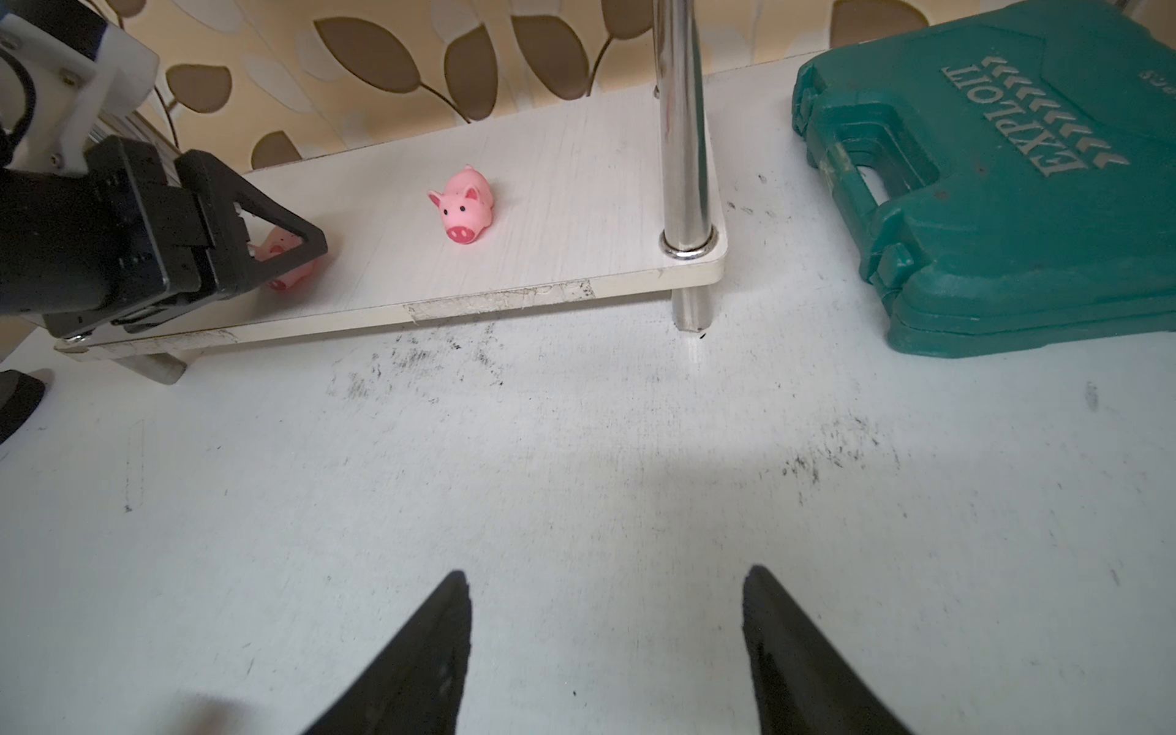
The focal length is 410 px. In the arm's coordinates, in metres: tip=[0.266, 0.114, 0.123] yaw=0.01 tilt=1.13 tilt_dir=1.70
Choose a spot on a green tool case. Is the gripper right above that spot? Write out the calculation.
Green tool case: at (1006, 116)
Going straight down, the gripper lands at: (660, 648)
Error right in the image ≈ 0.222 m
Error up in the image ≈ 0.228 m
Image right, in the arm's axes = (cos(yaw), sin(yaw)) = (cos(0.01), sin(0.01)) = (1.000, 0.010)
Image up, in the arm's axes = (-sin(yaw), cos(yaw)) = (-0.010, 1.000)
Move = error right * image right + error up * image up = 0.222 * (1.000, 0.010) + 0.228 * (-0.010, 1.000) = (0.220, 0.230) m
Target = tip + move = (0.266, 0.114) + (0.220, 0.230) = (0.486, 0.344) m
Distance to move = sqrt(0.220^2 + 0.230^2) = 0.318 m
Lined up (within 0.02 m)? 0.318 >= 0.02, so no
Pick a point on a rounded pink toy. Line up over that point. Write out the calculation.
Rounded pink toy: at (467, 200)
Going straight down, the gripper lands at: (660, 648)
Error right in the image ≈ -0.096 m
Error up in the image ≈ 0.223 m
Image right, in the arm's axes = (cos(yaw), sin(yaw)) = (cos(0.01), sin(0.01)) = (1.000, 0.010)
Image up, in the arm's axes = (-sin(yaw), cos(yaw)) = (-0.010, 1.000)
Move = error right * image right + error up * image up = -0.096 * (1.000, 0.010) + 0.223 * (-0.010, 1.000) = (-0.098, 0.222) m
Target = tip + move = (0.266, 0.114) + (-0.098, 0.222) = (0.168, 0.336) m
Distance to move = sqrt((-0.098)^2 + 0.222^2) = 0.243 m
Already lined up (within 0.02 m)? 0.243 >= 0.02, so no
